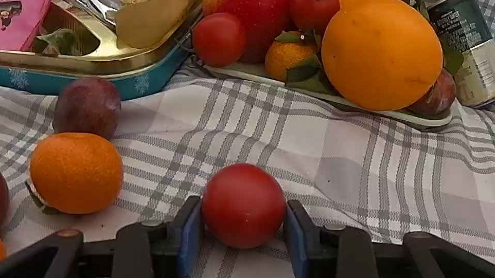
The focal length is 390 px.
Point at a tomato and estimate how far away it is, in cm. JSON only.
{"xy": [243, 205], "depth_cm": 12.7}
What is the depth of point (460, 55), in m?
0.277
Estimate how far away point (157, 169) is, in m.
0.185
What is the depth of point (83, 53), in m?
0.230
